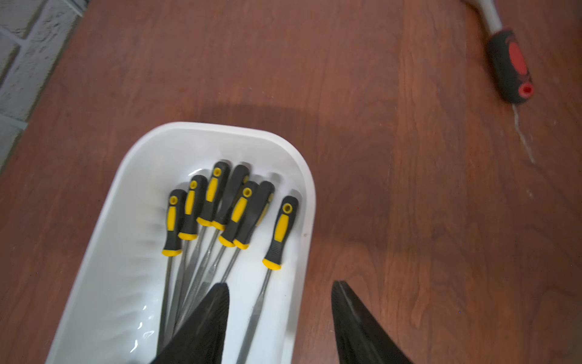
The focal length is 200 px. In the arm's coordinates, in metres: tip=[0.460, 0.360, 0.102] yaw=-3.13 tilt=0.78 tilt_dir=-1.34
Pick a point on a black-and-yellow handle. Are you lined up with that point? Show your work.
Black-and-yellow handle: pixel (288, 211)
Spot straight below the gripper: (306, 273)
Gap right in the image ≈ -0.013 m
Gap up in the image ≈ 0.049 m
Image right, in the arm's axes = (cos(yaw), sin(yaw)) = (cos(-3.13), sin(-3.13)) = (-1.000, -0.012)
Image up, in the arm's axes = (-sin(yaw), cos(yaw)) = (0.012, -1.000)
Move = gap right × image right + gap up × image up = -0.013 × (-1.000, -0.012) + 0.049 × (0.012, -1.000) = (0.014, -0.049) m
New position = tip + move = (0.460, 0.360) + (0.014, -0.049) = (0.474, 0.311) m
Length of the move = √(0.014² + (-0.049)²) = 0.051 m
Lined up (within 0.02 m)? 0.051 ≥ 0.02, so no
